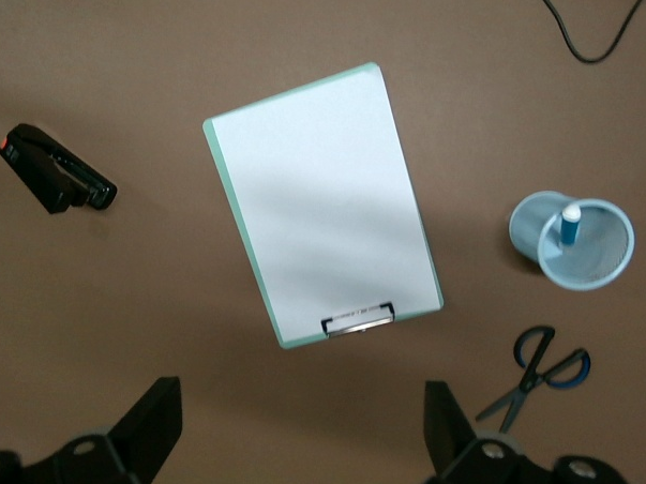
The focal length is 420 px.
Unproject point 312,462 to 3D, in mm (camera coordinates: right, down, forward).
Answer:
(-15, 314, 590)

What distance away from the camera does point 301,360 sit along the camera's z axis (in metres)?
0.560

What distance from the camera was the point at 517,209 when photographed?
47.9 cm

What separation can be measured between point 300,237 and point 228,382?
9.21 inches

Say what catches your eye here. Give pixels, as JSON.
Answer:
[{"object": "light-blue mesh cup", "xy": [572, 242]}]

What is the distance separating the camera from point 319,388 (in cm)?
56.5

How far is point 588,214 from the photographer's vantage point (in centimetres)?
43.2

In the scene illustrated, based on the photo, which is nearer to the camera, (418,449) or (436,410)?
(436,410)

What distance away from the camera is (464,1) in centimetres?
44.8

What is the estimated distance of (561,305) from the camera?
19.78 inches

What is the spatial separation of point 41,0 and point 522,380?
0.760 meters

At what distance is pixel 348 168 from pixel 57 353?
49.5cm

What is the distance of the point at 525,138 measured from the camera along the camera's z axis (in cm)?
46.9

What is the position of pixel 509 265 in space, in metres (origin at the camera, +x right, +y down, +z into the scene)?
(0.228, 0.028, 0.500)

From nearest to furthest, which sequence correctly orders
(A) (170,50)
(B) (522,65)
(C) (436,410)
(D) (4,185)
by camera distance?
(C) (436,410), (B) (522,65), (A) (170,50), (D) (4,185)

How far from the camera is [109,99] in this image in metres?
0.519

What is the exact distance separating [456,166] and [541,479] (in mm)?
425

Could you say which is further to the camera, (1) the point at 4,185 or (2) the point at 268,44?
(1) the point at 4,185
